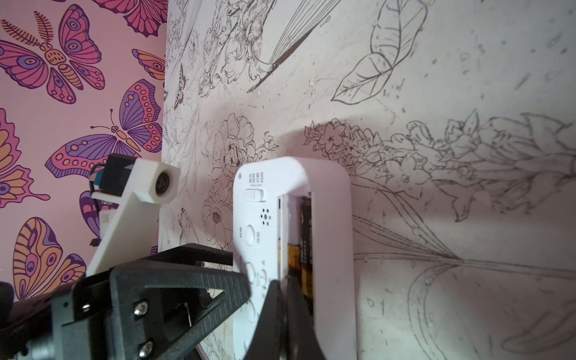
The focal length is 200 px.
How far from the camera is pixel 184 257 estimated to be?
18.4cm

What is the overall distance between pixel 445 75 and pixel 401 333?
127 millimetres

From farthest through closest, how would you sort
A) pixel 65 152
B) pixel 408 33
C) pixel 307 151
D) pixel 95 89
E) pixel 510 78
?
pixel 95 89 > pixel 65 152 > pixel 307 151 > pixel 408 33 > pixel 510 78

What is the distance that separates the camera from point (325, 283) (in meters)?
0.105

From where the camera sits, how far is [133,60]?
1.797ft

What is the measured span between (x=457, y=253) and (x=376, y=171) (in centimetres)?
5.2

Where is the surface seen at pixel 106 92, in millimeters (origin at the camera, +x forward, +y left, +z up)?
(510, 446, 197)

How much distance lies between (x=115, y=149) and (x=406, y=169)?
2.149 feet

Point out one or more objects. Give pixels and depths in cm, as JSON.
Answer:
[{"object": "battery", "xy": [303, 249], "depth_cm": 10.5}]

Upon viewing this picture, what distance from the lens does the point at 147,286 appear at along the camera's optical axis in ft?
0.388

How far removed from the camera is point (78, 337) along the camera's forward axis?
0.108 m

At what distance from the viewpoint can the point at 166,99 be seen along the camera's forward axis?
1.615 ft

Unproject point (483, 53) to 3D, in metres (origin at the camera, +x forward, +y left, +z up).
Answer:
(0.089, -0.089, 0.051)

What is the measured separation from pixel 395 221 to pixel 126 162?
0.194 meters

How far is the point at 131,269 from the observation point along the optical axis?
0.381ft

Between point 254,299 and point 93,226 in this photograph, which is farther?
point 93,226

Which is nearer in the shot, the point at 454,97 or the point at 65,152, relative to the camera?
the point at 454,97

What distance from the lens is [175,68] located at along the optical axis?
44.5cm
